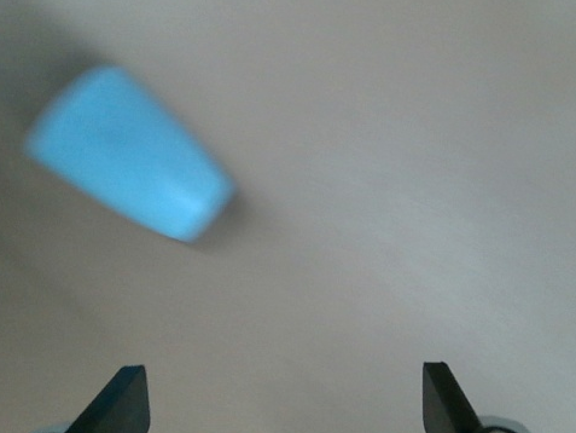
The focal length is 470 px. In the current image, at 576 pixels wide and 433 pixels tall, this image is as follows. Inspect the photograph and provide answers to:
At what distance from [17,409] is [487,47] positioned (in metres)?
0.455

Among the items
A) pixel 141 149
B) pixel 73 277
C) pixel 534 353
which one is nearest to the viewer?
pixel 141 149

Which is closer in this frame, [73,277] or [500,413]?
[73,277]

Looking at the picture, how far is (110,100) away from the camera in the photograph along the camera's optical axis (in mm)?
306

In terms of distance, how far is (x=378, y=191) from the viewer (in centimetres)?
35.8

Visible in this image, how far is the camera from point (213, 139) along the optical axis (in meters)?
0.348

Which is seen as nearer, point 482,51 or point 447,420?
point 447,420

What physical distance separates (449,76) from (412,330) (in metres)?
0.203

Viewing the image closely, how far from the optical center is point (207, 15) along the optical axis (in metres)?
0.333

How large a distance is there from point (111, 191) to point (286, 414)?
222mm

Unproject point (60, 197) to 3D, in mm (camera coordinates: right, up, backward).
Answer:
(-165, 14, -350)

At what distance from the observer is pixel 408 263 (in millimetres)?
368

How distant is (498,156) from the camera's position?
1.172 ft

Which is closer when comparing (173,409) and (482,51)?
(482,51)

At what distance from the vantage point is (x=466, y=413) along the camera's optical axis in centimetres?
11.6

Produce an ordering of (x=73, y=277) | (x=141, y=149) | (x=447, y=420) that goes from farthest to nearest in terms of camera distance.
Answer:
(x=73, y=277) → (x=141, y=149) → (x=447, y=420)

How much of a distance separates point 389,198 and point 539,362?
194 mm

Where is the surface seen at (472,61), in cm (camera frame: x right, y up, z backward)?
(14.1, 11.9, -34.5)

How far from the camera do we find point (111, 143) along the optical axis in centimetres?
30.3

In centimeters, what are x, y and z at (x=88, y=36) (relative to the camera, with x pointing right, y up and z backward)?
(-14.0, 12.6, -33.2)

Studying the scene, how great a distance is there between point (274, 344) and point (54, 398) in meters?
0.173

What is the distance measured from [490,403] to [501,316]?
7.7cm

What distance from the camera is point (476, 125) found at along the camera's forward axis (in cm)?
35.3
